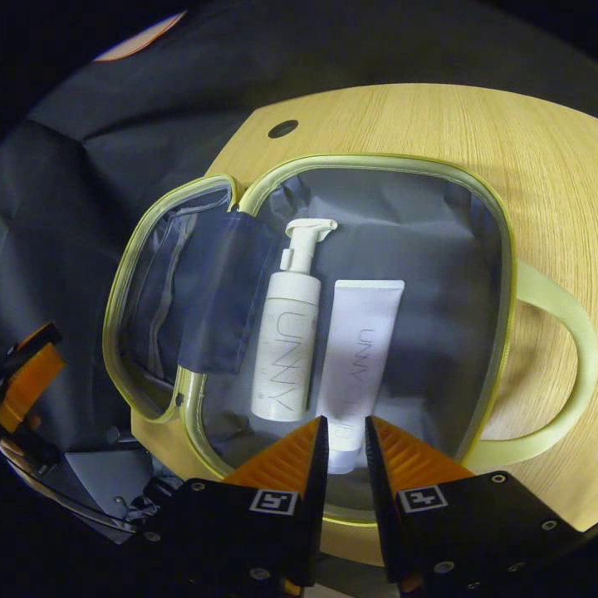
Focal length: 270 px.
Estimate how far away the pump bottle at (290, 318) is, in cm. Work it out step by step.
Physical size ≈ 4.3 cm
Endpoints: (262, 314), (316, 322)
Size in the image = √((316 - 262)² + (322 - 314)²) = 55 px
Distance from the camera = focal length × physical size / size in the image = 270 × 4.3 / 55 = 21.1 cm
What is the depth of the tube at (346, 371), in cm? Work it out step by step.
Physical size ≈ 4.6 cm
Endpoints: (322, 366), (380, 380)
Size in the image = √((380 - 322)² + (380 - 366)²) = 60 px
Distance from the camera = focal length × physical size / size in the image = 270 × 4.6 / 60 = 20.7 cm
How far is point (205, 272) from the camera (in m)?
0.207
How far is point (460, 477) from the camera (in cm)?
7.2
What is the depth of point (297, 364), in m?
0.196
